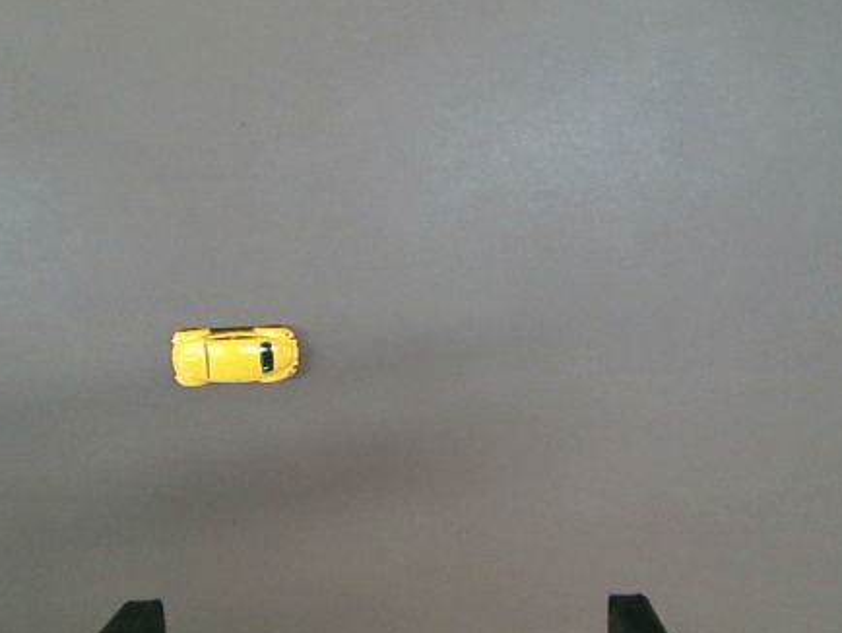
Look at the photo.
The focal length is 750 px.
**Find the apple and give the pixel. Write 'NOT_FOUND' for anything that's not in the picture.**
NOT_FOUND

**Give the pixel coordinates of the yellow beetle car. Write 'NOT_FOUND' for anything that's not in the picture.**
(x=233, y=356)

